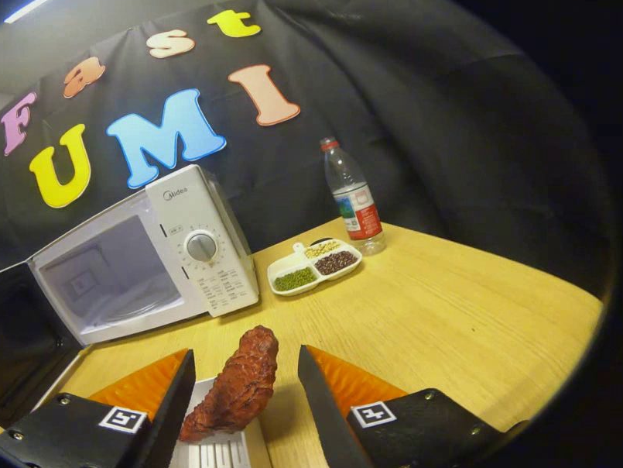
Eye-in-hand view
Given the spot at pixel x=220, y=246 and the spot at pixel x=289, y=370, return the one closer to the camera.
The spot at pixel x=289, y=370.
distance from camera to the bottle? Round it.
40 centimeters.
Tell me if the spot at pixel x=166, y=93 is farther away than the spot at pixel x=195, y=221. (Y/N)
Y.
